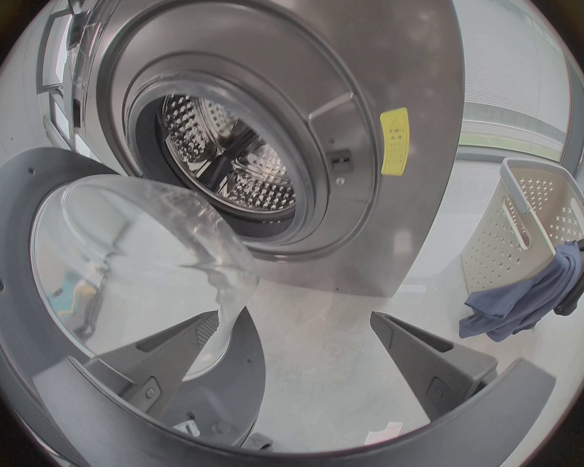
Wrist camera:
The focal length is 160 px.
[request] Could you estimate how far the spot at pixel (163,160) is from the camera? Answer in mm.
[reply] 256 mm.
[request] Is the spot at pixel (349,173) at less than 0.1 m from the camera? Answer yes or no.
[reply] No.
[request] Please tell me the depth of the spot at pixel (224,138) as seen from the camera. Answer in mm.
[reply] 477 mm.
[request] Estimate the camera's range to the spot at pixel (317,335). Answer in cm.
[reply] 45.2 cm.
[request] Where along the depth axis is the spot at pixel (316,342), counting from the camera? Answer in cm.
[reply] 44.1 cm.
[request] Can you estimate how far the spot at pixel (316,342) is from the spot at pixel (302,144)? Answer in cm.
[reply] 51.6 cm.
